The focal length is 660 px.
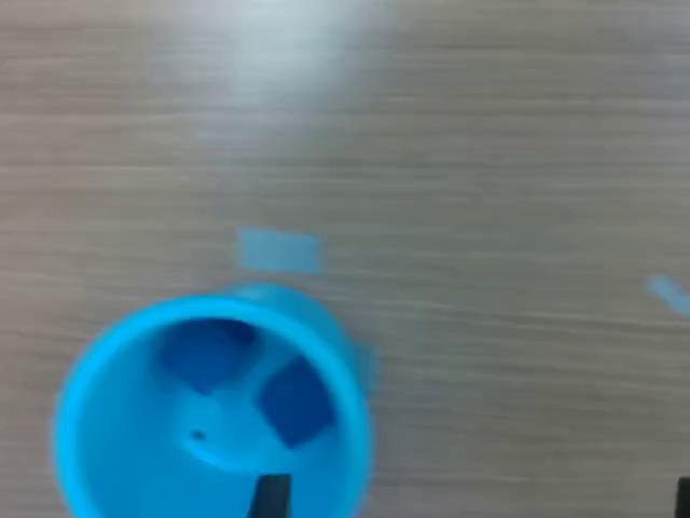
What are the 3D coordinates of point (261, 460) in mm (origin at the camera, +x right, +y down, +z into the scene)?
(-35, 84, 278)

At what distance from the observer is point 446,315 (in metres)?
0.27

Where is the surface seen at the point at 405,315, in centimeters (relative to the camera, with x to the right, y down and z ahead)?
(2.6, 2.3, 27.2)

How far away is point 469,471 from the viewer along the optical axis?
0.923 ft

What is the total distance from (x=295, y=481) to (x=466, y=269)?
10.8 cm

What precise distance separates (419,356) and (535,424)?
0.183 ft

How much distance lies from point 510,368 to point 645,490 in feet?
0.25

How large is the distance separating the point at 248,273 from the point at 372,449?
9.2 centimetres

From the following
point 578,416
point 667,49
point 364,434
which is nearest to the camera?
point 364,434

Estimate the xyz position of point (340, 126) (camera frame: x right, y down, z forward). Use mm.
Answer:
(-1, -53, 261)

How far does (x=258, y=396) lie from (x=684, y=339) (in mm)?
173

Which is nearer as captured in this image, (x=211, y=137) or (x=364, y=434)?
(x=364, y=434)

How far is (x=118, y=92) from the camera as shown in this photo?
26.5 cm

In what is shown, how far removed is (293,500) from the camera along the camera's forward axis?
248 millimetres

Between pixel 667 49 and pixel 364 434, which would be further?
pixel 667 49

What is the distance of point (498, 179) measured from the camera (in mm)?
261

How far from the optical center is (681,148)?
255 millimetres

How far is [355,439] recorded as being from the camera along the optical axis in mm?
200

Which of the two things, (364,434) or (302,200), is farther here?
(302,200)

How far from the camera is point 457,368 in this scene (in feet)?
0.90

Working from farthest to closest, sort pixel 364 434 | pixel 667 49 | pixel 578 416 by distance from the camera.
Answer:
pixel 578 416, pixel 667 49, pixel 364 434

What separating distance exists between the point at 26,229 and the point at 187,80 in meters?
0.09

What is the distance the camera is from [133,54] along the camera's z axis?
0.861ft
